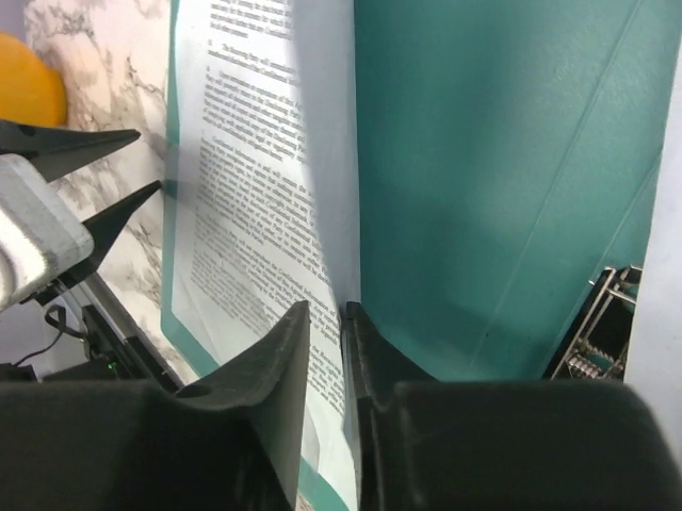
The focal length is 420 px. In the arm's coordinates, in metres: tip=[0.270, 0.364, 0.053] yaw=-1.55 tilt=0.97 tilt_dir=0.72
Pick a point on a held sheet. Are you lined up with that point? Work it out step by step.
Held sheet: pixel (256, 181)
Going straight down, the gripper lands at: (384, 293)
Gap right in the picture ≈ -0.082 m
Gap up in the picture ≈ 0.047 m
Picture right, in the arm's axes = (cos(yaw), sin(yaw)) = (cos(-1.55), sin(-1.55)) = (0.021, -1.000)
Picture up, in the arm's axes = (-sin(yaw), cos(yaw)) = (1.000, 0.021)
Move = gap right × picture right + gap up × picture up = -0.082 × (0.021, -1.000) + 0.047 × (1.000, 0.021) = (0.045, 0.083) m
Goal = tip + move = (0.270, 0.364) + (0.045, 0.083) = (0.315, 0.447) m
Distance to move = √(0.045² + 0.083²) = 0.094 m
Lined up (within 0.02 m)? 0.094 ≥ 0.02, so no
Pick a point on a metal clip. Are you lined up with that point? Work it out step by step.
Metal clip: pixel (597, 319)
Going straight down, the gripper lands at: (384, 293)
Gap right in the picture ≈ 0.077 m
Gap up in the picture ≈ 0.006 m, after correcting for the viewing angle (in raw pixels, the point is below the landing spot)
Picture right, in the arm's axes = (cos(yaw), sin(yaw)) = (cos(-1.55), sin(-1.55)) = (0.021, -1.000)
Picture up, in the arm's axes = (-sin(yaw), cos(yaw)) = (1.000, 0.021)
Move = gap right × picture right + gap up × picture up = 0.077 × (0.021, -1.000) + 0.006 × (1.000, 0.021) = (0.008, -0.077) m
Goal = tip + move = (0.270, 0.364) + (0.008, -0.077) = (0.278, 0.287) m
Distance to move = √(0.008² + (-0.077)²) = 0.077 m
Lined up (within 0.02 m)? 0.077 ≥ 0.02, so no
